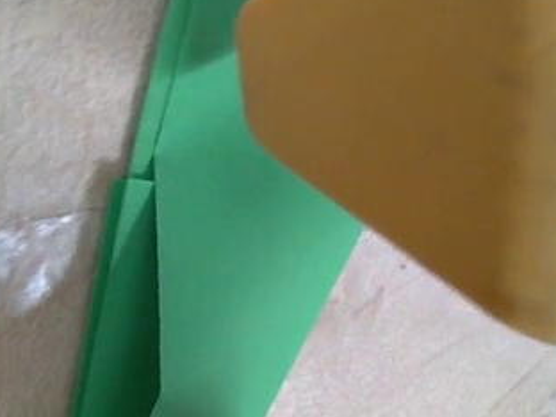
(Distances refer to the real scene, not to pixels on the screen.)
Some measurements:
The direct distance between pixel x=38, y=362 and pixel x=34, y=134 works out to 3 centimeters.
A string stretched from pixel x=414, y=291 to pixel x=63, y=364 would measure 8 centimeters.
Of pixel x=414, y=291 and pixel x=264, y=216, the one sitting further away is pixel x=414, y=291.
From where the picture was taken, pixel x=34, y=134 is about 7 centimeters away.
